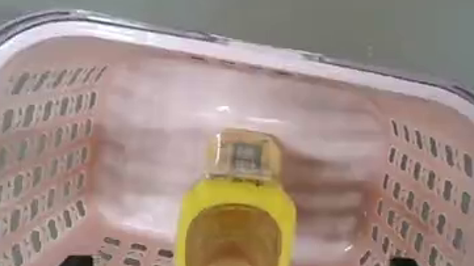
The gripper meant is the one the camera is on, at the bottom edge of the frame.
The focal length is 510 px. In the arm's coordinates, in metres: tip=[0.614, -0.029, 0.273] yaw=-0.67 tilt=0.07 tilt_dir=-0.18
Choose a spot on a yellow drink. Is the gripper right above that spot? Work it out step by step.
Yellow drink: at (237, 231)
Where the gripper would land: (245, 170)
Offset right in the image ~ -0.004 m
Offset up in the image ~ -0.017 m
Image right, in the arm's axes = (cos(yaw), sin(yaw)) = (cos(-0.67), sin(-0.67)) = (0.784, -0.621)
Image up, in the arm's axes = (-sin(yaw), cos(yaw)) = (0.621, 0.784)
Move = offset right * image right + offset up * image up = -0.004 * (0.784, -0.621) + (-0.017) * (0.621, 0.784) = (-0.014, -0.011) m
New position = tip + move = (0.614, -0.029) + (-0.014, -0.011) = (0.600, -0.040) m
Distance to move = sqrt((-0.014)**2 + (-0.011)**2) = 0.018 m
Lined up (within 0.02 m)? 0.018 < 0.02, so yes
